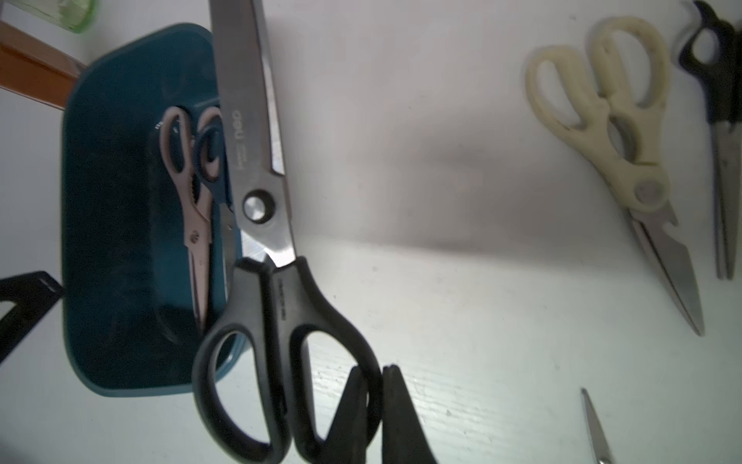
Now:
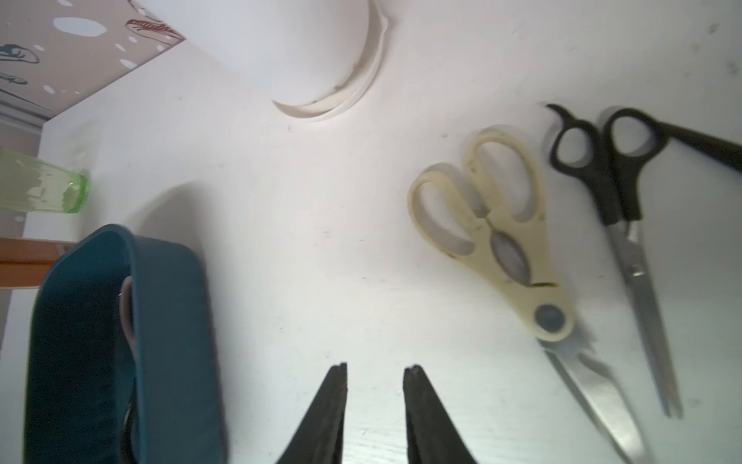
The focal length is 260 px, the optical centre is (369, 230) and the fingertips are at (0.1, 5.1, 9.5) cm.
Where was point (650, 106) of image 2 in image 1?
out of view
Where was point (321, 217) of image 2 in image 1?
[420, 84]
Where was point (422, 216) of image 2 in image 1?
[537, 92]
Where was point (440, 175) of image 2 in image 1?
[567, 53]
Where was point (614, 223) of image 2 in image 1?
[722, 121]
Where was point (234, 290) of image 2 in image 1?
[306, 144]
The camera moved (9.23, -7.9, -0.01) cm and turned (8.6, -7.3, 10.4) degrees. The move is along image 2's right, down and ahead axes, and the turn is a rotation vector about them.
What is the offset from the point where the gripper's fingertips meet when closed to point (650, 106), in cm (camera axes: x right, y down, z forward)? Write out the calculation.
Match in image 1: out of view, so can't triangulate
Depth by eye ≈ 15.1 cm
Right of the camera ≈ 16.4 cm
Down from the camera ≈ -6.7 cm
From the fingertips = (right, down, depth) - fingertips = (16.4, -6.7, 15.1) - (0.1, 5.1, 9.5) = (16.3, -11.8, 5.6) cm
Between the fingers? no
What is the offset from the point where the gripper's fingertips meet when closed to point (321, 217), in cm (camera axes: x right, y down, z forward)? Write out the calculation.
Match in image 1: (420, 84)
Lens distortion: small
Corrected for the turn = (420, 84) rotated by (-8.6, 7.3, -10.4) degrees = (427, 119)
Parallax in x = 427 - 321 = 106 px
Pixels from centre = 427 - 369 = 58 px
Depth = (focal length · move right - pixels from centre · move ahead) / parallax = (260 · 9.23 - 58 · (-0.01)) / 106 = (2399.8 - (-0.58)) / 106 = 2400.38 / 106 = 22.6 cm
Right of the camera = (x - centre x) · depth / focal length = (321 - 369) · 22.6 / 260 = -4.2 cm
Down from the camera = (y - centre y) · depth / focal length = (217 - 230) · 22.6 / 260 = -1.1 cm
From the fingertips = (right, down, depth) - fingertips = (-4.2, -1.1, 22.6) - (0.1, 5.1, 9.5) = (-4.3, -6.2, 13.1) cm
Between the fingers? no
